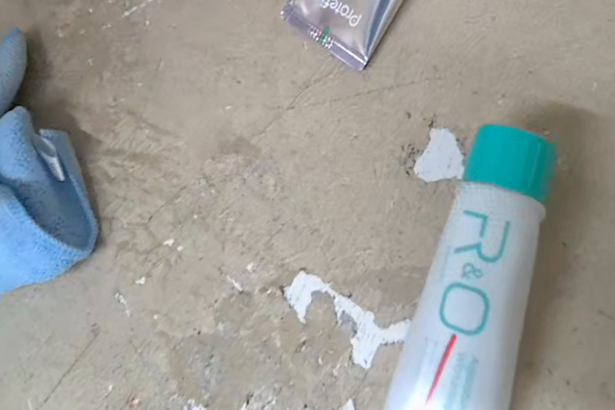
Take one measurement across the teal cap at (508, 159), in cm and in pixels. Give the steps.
True span ~ 2.7 cm
Opposite edges: (471, 149), (553, 172)
Span in the image = sqrt((553 - 471)**2 + (172 - 149)**2) = 85 px
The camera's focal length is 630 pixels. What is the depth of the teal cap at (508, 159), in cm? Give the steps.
Distance = focal length * true span / span in the image = 630 * 2.7 / 85 = 20.0 cm
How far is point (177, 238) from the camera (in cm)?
28.1
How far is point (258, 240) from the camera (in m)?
0.26
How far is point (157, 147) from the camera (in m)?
0.30
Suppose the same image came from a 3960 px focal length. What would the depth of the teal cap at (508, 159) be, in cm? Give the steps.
Distance = focal length * true span / span in the image = 3960 * 2.7 / 85 = 125.8 cm
